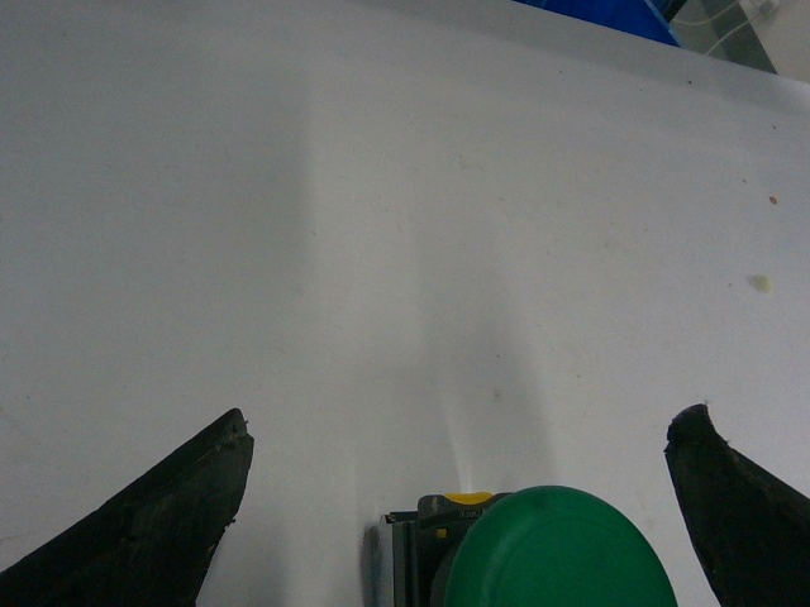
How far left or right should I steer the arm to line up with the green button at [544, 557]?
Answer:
0.4 in to the right or so.
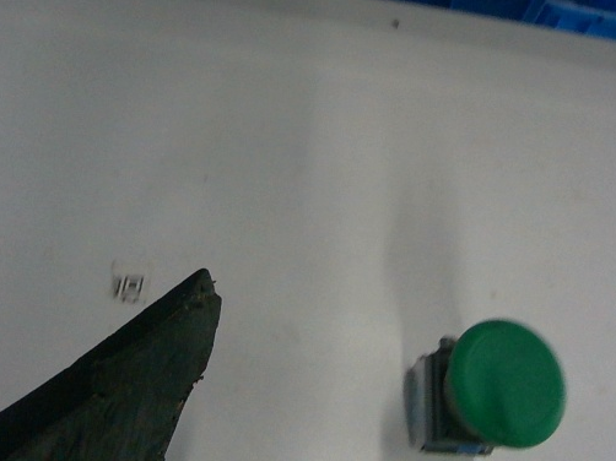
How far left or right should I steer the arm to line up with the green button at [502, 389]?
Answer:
1.1 in to the right or so.
